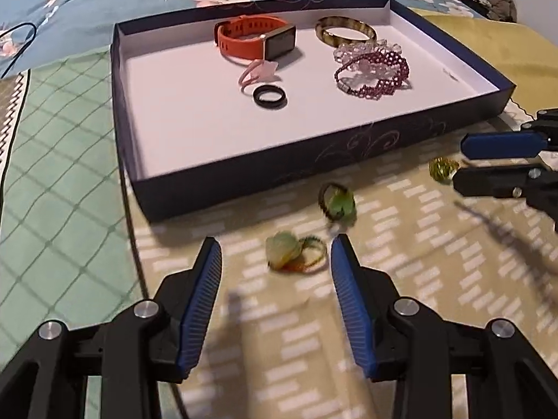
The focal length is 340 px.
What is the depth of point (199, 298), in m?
0.089
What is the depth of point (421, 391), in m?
0.049
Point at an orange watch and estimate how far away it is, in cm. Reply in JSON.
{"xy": [276, 36], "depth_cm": 24.8}
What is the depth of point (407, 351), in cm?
6.4
